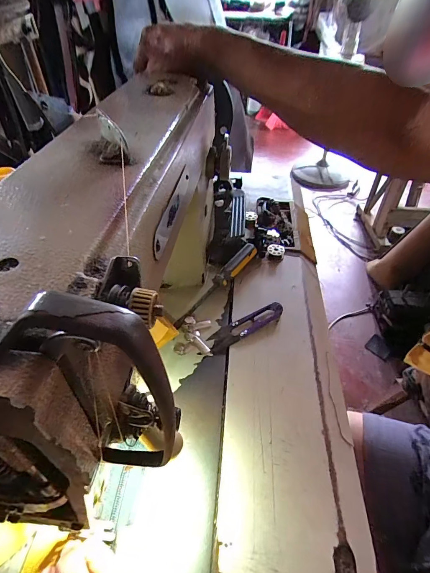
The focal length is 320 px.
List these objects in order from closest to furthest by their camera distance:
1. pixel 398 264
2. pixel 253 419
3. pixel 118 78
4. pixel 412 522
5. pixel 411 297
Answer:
pixel 253 419, pixel 412 522, pixel 118 78, pixel 411 297, pixel 398 264

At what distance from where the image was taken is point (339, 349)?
1.294 m

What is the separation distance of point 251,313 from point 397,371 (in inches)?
42.82

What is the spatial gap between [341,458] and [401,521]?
0.195 m

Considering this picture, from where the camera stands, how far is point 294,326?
0.383 metres

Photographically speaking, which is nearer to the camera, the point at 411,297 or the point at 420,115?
the point at 420,115

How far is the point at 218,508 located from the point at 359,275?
1624mm

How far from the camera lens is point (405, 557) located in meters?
0.374

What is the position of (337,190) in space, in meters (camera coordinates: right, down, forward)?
(0.906, -0.712, 2.393)

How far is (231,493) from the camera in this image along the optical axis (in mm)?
256

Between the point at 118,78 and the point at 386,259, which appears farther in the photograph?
the point at 386,259

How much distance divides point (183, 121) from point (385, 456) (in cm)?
48.1

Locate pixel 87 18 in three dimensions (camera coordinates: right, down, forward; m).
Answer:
(-0.275, -0.577, 0.698)

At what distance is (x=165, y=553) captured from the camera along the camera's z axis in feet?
0.754

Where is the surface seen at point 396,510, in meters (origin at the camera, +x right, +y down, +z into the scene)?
(0.227, 0.281, 0.406)

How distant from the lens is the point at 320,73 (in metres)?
0.335

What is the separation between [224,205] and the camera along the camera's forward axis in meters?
0.525

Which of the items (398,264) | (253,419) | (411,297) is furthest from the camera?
(398,264)

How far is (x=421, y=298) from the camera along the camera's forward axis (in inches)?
49.55

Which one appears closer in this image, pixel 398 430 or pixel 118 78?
pixel 398 430

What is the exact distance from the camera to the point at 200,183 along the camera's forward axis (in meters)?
0.393

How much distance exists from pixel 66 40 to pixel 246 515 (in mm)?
877

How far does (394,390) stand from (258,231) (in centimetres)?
63.1
